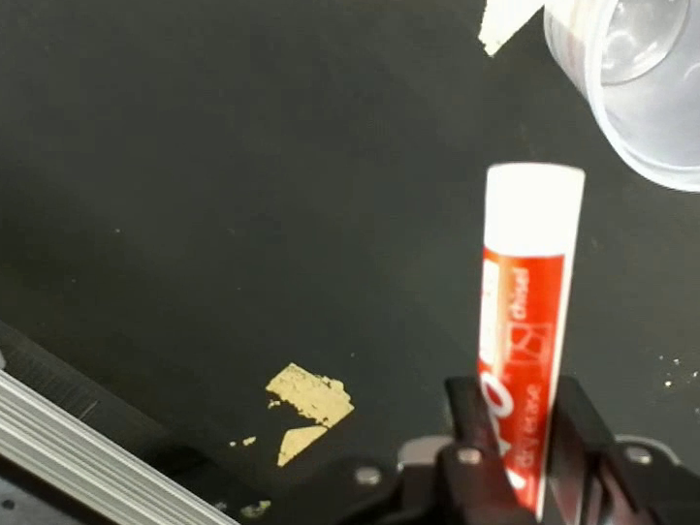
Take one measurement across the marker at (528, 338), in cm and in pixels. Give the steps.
Actual span ≈ 1.7 cm
Edge pixels: (479, 332), (562, 343)
Span in the image = √((562 - 479)² + (343 - 332)²) = 84 px
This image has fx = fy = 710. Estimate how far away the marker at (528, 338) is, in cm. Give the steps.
Depth = focal length × actual span / span in the image = 710 × 1.7 / 84 = 14.4 cm
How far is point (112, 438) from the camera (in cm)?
43.1
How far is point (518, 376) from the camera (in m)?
0.148
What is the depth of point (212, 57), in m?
0.321
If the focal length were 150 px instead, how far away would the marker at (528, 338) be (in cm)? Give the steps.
Depth = focal length × actual span / span in the image = 150 × 1.7 / 84 = 3.0 cm
